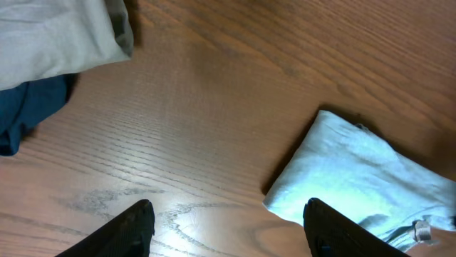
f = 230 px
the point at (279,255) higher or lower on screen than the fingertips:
lower
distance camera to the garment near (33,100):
0.21 m
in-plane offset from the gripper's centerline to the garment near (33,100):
0.18 m left, 0.00 m up
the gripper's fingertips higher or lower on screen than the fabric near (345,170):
lower
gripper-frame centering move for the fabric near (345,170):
0.14 m right, 0.09 m down
